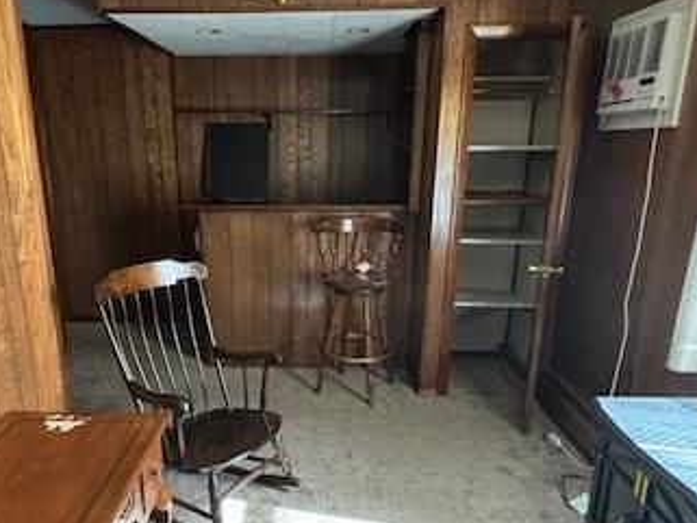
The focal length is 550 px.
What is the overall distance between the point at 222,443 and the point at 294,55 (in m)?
3.25

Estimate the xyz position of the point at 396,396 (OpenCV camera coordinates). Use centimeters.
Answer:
(27, 82, 326)

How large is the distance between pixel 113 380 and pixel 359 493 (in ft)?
6.16

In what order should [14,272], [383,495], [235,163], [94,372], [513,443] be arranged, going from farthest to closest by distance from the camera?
1. [235,163]
2. [94,372]
3. [513,443]
4. [383,495]
5. [14,272]

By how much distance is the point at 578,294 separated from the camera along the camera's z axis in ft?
9.69

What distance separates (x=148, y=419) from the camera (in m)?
1.40

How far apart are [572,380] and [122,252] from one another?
3566 mm

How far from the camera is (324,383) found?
344 centimetres

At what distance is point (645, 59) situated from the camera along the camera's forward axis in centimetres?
238

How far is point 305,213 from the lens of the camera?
3.47m

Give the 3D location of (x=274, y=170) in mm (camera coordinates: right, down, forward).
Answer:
(-625, -698, 4512)

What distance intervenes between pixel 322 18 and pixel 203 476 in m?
2.45

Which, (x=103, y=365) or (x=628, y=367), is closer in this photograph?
(x=628, y=367)

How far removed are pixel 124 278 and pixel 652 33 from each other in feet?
7.25

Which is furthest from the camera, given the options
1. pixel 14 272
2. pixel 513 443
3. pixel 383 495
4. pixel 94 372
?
pixel 94 372

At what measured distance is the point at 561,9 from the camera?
298cm

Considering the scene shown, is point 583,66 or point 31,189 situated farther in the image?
point 583,66

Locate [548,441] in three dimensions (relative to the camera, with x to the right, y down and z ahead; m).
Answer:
(0.98, 0.92, 2.77)

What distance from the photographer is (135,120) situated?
14.4 ft

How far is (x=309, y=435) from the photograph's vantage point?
2767mm

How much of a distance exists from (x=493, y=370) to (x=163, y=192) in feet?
9.58

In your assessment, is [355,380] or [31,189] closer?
[31,189]

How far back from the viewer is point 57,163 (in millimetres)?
4418
